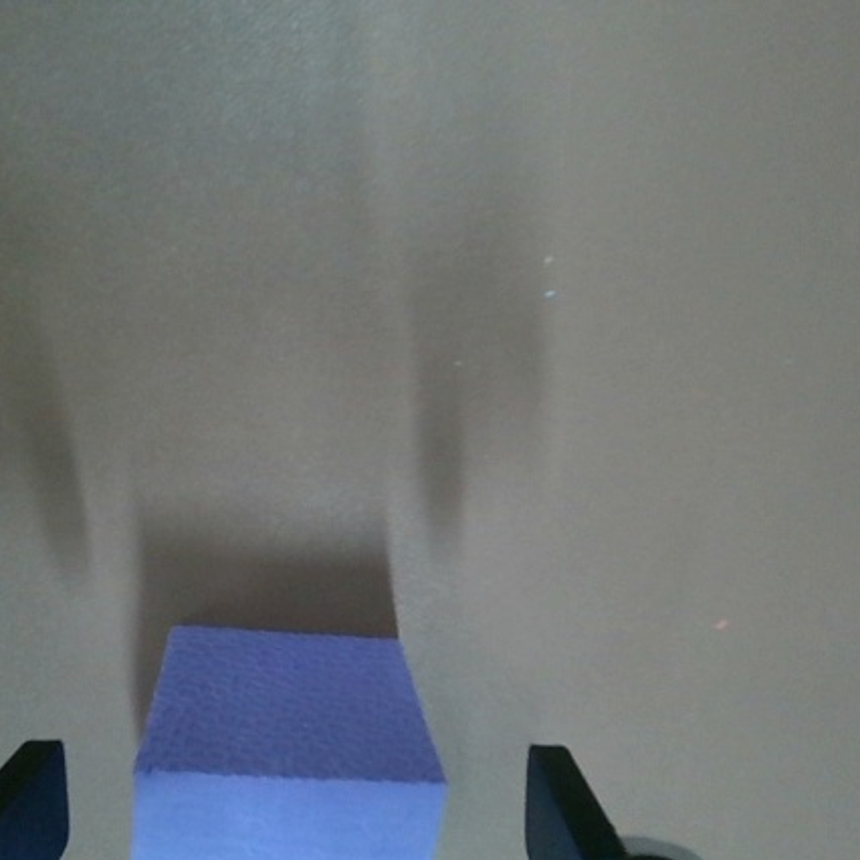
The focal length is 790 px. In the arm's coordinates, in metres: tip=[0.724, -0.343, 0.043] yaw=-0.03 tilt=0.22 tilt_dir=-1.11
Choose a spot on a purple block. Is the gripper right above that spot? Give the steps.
Purple block: pixel (291, 786)
Where the gripper would land: (296, 789)
Error right in the picture ≈ -0.001 m
Error up in the picture ≈ 0.010 m
Picture right, in the arm's axes = (cos(yaw), sin(yaw)) = (cos(-0.03), sin(-0.03)) = (1.000, -0.030)
Picture up, in the arm's axes = (-sin(yaw), cos(yaw)) = (0.030, 1.000)
Move = error right × picture right + error up × picture up = -0.001 × (1.000, -0.030) + 0.010 × (0.030, 1.000) = (-0.001, 0.010) m
New position = tip + move = (0.724, -0.343) + (-0.001, 0.010) = (0.723, -0.333) m
Length of the move = √((-0.001)² + 0.010²) = 0.010 m
Lined up (within 0.02 m)? 0.010 < 0.02, so yes
